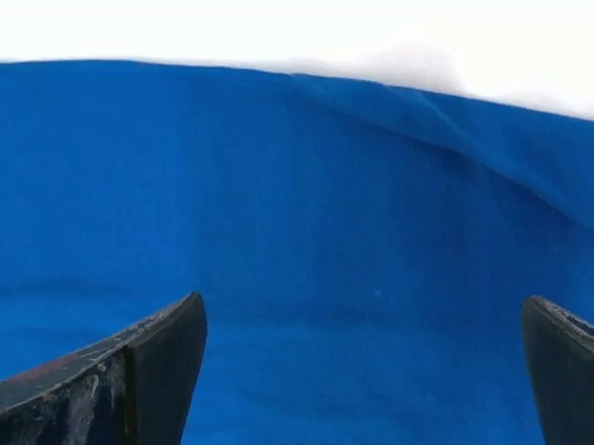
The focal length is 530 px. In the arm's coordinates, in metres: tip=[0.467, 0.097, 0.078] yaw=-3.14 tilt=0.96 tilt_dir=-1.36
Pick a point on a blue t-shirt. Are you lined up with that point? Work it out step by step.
Blue t-shirt: at (363, 210)
Spot straight below the gripper: (404, 296)
Offset right in the picture ≈ -0.016 m
Offset up in the picture ≈ 0.034 m
Picture right, in the arm's axes = (cos(yaw), sin(yaw)) = (cos(-3.14), sin(-3.14)) = (-1.000, -0.002)
Picture up, in the arm's axes = (-sin(yaw), cos(yaw)) = (0.002, -1.000)
Move = offset right · picture right + offset up · picture up = -0.016 · (-1.000, -0.002) + 0.034 · (0.002, -1.000) = (0.016, -0.034) m
Goal = tip + move = (0.467, 0.097) + (0.016, -0.034) = (0.483, 0.063) m
Distance to move = √(0.016² + (-0.034)²) = 0.038 m
Lined up (within 0.02 m)? 0.038 ≥ 0.02, so no
